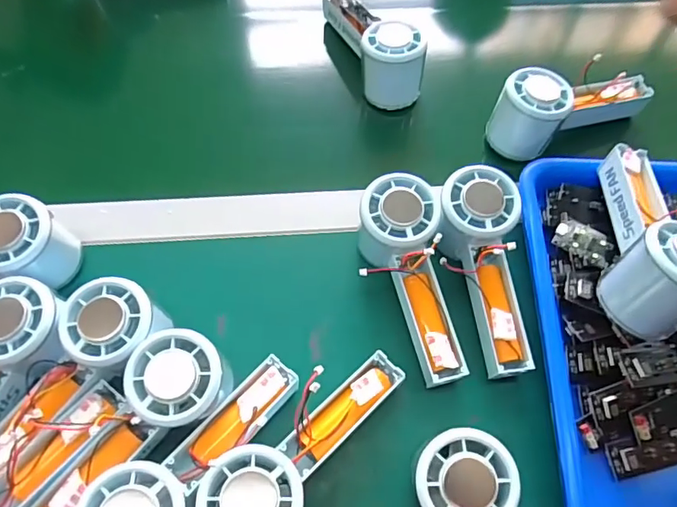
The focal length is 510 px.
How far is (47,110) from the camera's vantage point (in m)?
1.10

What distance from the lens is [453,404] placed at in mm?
365

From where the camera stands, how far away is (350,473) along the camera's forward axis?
34.2 centimetres

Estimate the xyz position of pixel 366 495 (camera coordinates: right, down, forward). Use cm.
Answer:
(1.9, 16.0, 33.4)

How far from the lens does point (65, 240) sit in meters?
0.40

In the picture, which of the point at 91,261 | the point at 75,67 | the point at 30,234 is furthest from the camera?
the point at 75,67

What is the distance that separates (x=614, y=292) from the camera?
333mm

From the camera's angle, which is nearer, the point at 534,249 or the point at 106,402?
the point at 106,402

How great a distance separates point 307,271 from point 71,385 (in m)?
0.19

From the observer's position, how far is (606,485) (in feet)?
1.07

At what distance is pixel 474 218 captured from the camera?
0.37m

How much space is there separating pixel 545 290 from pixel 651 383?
89 mm

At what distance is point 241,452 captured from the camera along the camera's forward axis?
0.29 metres

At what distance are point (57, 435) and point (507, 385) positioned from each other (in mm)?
304

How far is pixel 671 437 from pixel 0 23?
1161 mm

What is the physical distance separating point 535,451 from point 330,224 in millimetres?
228

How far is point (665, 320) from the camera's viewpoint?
31.7 centimetres

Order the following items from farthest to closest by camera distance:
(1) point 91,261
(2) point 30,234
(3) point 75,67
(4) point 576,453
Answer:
(3) point 75,67 > (1) point 91,261 > (2) point 30,234 > (4) point 576,453

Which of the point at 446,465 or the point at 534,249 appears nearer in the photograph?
the point at 446,465

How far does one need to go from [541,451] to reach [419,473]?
114mm

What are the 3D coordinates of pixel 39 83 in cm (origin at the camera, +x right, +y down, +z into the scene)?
(-59.6, -33.8, 105.1)

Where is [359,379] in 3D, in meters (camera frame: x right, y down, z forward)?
(0.014, 0.084, 0.337)

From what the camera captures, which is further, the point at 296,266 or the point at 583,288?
the point at 296,266
